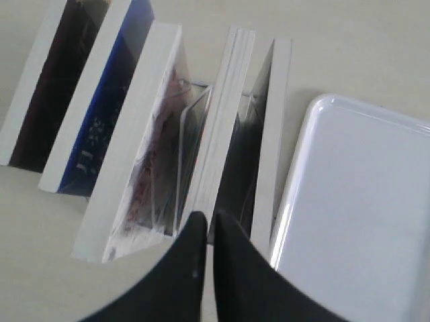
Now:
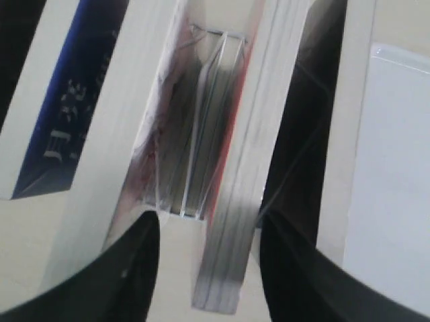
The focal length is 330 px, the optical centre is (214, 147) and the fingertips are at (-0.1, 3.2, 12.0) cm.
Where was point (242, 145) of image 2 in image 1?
[205, 158]
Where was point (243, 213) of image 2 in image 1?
[203, 210]
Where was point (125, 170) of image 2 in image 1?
[130, 172]
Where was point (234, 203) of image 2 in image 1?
[198, 202]
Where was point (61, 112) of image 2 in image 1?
[88, 138]
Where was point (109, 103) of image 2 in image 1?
[121, 129]
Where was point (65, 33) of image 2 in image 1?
[95, 87]
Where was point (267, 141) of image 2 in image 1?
[221, 152]
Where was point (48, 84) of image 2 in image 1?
[82, 119]
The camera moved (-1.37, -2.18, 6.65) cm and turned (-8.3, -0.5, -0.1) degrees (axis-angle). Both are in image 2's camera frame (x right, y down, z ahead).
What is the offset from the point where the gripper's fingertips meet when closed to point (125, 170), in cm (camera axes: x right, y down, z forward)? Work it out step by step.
Match in image 1: (130, 172)
Lens distortion: small
With the camera's turn undone = (130, 172) rotated by (8.3, 0.5, 0.1) degrees = (133, 124)
Shift in y = 124 − 170 = -46 px
Pixels from centre = 124 − 147 = -23 px
Depth = (focal length × move down − pixels from centre × move ahead) / shift = (330 × (-2.18) − (-23) × 6.65) / (-46) = (-719.4 − (-152.95)) / (-46) = -566.45 / (-46) = 12.3 cm
Right of the camera = (x − centre x) × depth / focal length = (125 − 214) × 12.3 / 330 = -3.3 cm
Down from the camera = (y − centre y) × depth / focal length = (170 − 147) × 12.3 / 330 = 0.9 cm
From the fingertips = (right, down, depth) − fingertips = (-3.3, 0.9, 12.3) − (-0.1, 3.2, 12.0) = (-3.2, -2.3, 0.3) cm
Is that point where the fingertips would close? no
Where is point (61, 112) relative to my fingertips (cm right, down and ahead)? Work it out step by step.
Match in image 1: (88, 138)
Lens distortion: small
With the camera's turn undone = (88, 138) rotated by (8.3, 0.5, 0.1) degrees = (90, 90)
Shift in x = 90 − 61 = 29 px
Pixels from centre = 90 − 214 = -124 px
Depth = (focal length × move right − pixels from centre × move ahead) / shift = (330 × (-1.37) − (-124) × 6.65) / 29 = (-452.1 − (-824.6)) / 29 = 372.5 / 29 = 12.8 cm
Right of the camera = (x − centre x) × depth / focal length = (61 − 214) × 12.8 / 330 = -5.9 cm
Down from the camera = (y − centre y) × depth / focal length = (112 − 147) × 12.8 / 330 = -1.4 cm
From the fingertips = (right, down, depth) − fingertips = (-5.9, -1.4, 12.8) − (-0.1, 3.2, 12.0) = (-5.8, -4.6, 0.8) cm
Is that point where the fingertips would close? no
